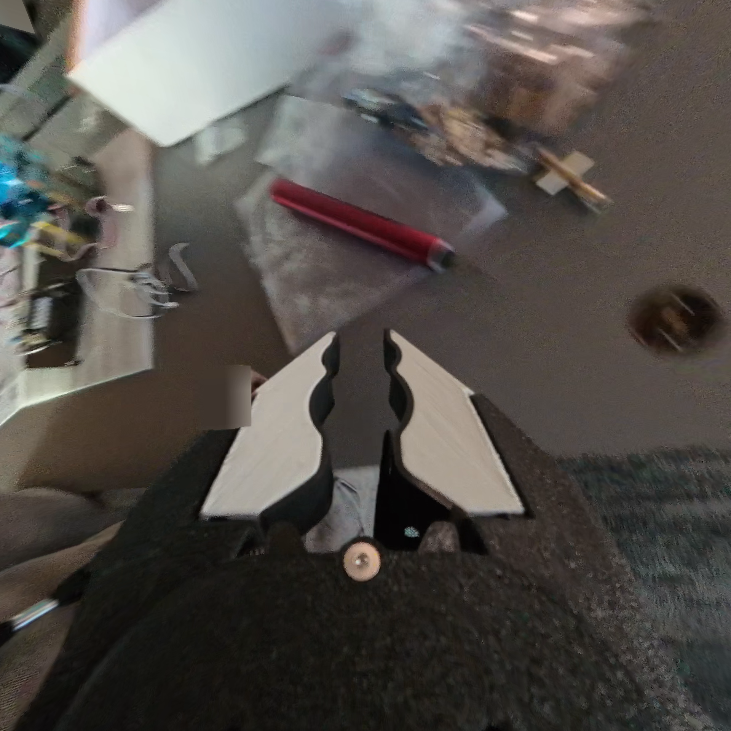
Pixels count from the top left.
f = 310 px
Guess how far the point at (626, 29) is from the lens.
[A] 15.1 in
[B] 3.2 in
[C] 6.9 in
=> [C]
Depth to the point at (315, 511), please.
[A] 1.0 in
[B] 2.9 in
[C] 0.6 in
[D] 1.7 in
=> [B]
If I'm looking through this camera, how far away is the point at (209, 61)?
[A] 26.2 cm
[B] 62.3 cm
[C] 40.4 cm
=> [A]
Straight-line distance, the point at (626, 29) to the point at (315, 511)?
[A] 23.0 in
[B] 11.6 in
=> [B]
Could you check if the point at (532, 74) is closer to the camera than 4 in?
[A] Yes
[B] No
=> [B]
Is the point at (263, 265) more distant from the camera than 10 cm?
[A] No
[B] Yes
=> [B]
